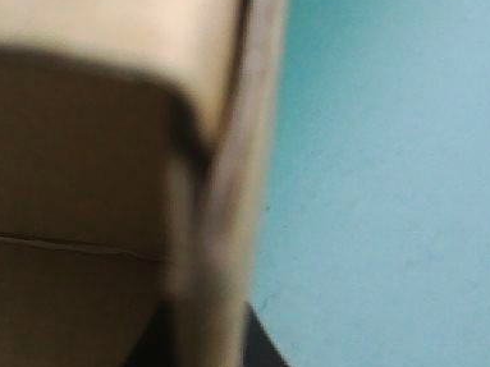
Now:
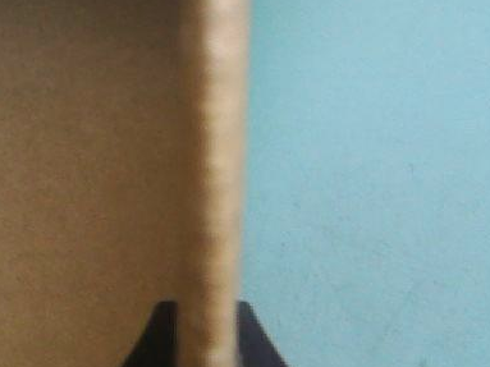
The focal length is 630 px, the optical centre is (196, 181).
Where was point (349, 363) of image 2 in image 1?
out of view
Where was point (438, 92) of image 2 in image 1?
out of view
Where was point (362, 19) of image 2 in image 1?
out of view
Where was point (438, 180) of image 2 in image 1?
out of view
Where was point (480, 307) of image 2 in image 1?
out of view
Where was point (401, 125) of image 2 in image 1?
out of view
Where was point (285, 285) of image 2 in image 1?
out of view
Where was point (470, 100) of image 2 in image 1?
out of view
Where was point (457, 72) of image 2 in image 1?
out of view
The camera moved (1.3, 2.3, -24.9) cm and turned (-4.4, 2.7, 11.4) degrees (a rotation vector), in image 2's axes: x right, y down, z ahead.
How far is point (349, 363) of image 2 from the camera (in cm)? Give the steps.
Match in image 1: out of view, so can't triangulate
Depth by eye: about 42.3 cm
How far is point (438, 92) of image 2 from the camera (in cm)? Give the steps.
Match in image 1: out of view, so can't triangulate
Depth by eye: about 50.7 cm
